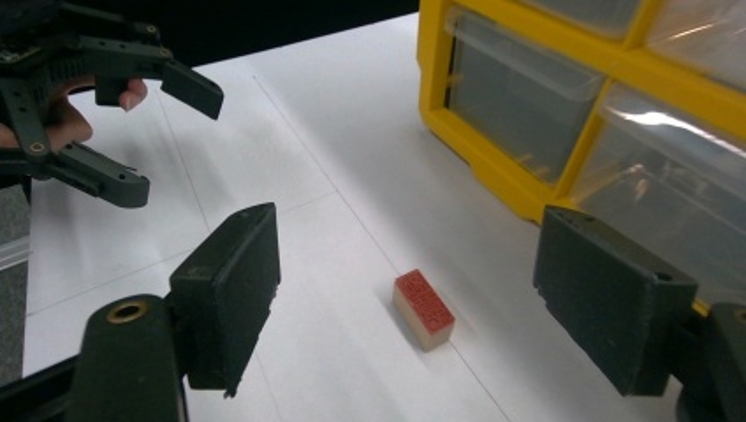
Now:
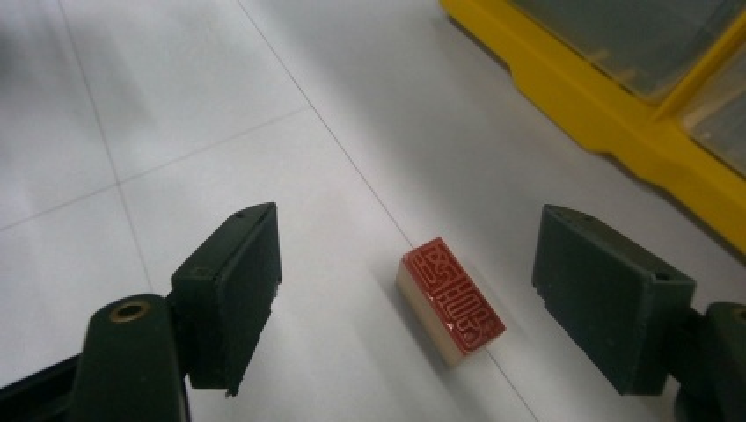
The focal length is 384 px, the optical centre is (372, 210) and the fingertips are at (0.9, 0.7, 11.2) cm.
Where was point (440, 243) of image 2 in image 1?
[418, 272]
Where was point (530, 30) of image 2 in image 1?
[480, 142]
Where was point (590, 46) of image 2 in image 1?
[518, 152]
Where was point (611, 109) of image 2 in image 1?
[529, 192]
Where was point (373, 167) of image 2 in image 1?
[378, 229]
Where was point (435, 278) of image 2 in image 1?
[414, 291]
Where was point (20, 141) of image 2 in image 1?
[149, 215]
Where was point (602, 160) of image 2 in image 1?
[532, 225]
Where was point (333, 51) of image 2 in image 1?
[352, 155]
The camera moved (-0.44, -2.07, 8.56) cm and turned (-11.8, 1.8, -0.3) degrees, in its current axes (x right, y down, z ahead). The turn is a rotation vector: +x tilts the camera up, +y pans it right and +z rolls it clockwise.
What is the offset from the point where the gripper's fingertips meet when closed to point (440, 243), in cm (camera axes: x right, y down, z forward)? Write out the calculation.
In image 1: (418, 272)
Lens distortion: small
Corrected for the turn = (418, 272) rotated by (11.8, -1.8, 0.3) degrees = (405, 193)
Disparity in y = 193 − 243 = -50 px
Pixels from centre = 193 − 210 = -17 px
Depth = (focal length × move down − pixels from centre × move ahead) ÷ disparity = (384 × (-2.07) − (-17) × 8.56) ÷ (-50) = (-794.88 − (-145.52)) ÷ (-50) = -649.36 ÷ (-50) = 13.0 cm
Right of the camera = (x − centre x) × depth ÷ focal length = (440 − 372) × 13.0 ÷ 384 = 2.3 cm
Down from the camera = (y − centre y) × depth ÷ focal length = (243 − 210) × 13.0 ÷ 384 = 1.1 cm
Offset = (right, down, depth) − fingertips = (2.3, 1.1, 13.0) − (0.9, 0.7, 11.2) = (1.4, 0.4, 1.8) cm
Is that point where the fingertips would close? no
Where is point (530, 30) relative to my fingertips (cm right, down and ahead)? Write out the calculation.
In image 1: (480, 142)
Lens distortion: small
Corrected for the turn = (480, 142) rotated by (11.8, -1.8, 0.3) degrees = (474, 58)
Disparity in x = 474 − 530 = -56 px
Pixels from centre = 474 − 372 = 102 px
Depth = (focal length × move right − pixels from centre × move ahead) ÷ disparity = (384 × (-0.44) − 102 × 8.56) ÷ (-56) = (-168.96 − 873.12) ÷ (-56) = -1042.08 ÷ (-56) = 18.6 cm
Right of the camera = (x − centre x) × depth ÷ focal length = (530 − 372) × 18.6 ÷ 384 = 7.7 cm
Down from the camera = (y − centre y) × depth ÷ focal length = (30 − 210) × 18.6 ÷ 384 = -8.7 cm
Offset = (right, down, depth) − fingertips = (7.7, -8.7, 18.6) − (0.9, 0.7, 11.2) = (6.8, -9.4, 7.4) cm
Is that point where the fingertips would close? no
